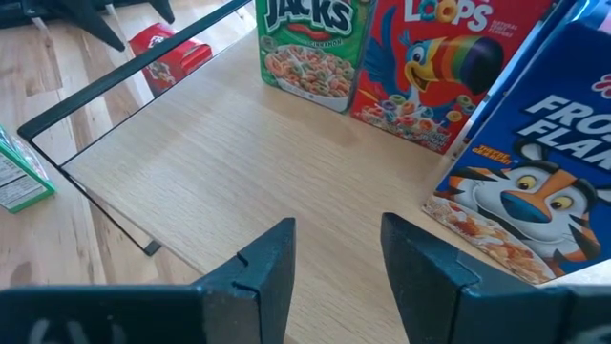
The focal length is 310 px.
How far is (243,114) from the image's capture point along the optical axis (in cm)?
21.8

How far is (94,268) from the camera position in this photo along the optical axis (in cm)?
29.3

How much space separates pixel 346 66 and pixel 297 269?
0.415ft

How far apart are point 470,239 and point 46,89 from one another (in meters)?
0.53

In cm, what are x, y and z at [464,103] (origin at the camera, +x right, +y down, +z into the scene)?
(8.5, -3.8, 17.1)

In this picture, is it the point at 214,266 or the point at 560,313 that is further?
the point at 214,266

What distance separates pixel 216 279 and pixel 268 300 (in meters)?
0.01

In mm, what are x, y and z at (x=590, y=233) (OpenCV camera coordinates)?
(116, 25, 127)

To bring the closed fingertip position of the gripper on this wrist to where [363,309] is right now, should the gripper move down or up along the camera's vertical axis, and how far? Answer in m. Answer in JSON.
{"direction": "down", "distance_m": 0.048}

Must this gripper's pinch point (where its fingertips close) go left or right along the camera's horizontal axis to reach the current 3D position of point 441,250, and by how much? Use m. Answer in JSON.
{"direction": "right", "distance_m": 0.021}

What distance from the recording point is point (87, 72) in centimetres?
44.2

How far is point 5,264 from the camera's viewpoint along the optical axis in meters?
0.29

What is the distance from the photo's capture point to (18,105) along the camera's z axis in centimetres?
39.8

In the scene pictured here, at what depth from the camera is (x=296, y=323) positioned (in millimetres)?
146

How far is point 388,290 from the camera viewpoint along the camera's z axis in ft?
0.52

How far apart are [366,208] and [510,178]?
7.6cm

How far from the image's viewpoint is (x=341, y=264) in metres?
0.16

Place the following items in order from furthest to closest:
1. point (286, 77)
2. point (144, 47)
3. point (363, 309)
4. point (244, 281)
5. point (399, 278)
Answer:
point (144, 47) → point (286, 77) → point (363, 309) → point (399, 278) → point (244, 281)

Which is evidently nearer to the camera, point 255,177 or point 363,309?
point 363,309

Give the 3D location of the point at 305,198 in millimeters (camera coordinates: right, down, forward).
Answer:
(-3, 15, 184)

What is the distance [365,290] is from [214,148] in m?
0.12

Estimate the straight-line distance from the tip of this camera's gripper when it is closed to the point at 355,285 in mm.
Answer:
64

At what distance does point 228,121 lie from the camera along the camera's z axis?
21.3cm

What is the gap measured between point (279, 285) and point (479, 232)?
0.435ft

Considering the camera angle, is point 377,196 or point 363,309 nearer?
point 363,309

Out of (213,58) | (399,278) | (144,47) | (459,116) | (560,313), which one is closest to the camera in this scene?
(560,313)

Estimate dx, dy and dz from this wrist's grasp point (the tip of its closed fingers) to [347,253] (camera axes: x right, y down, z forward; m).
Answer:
(0.010, 0.025, 0.058)
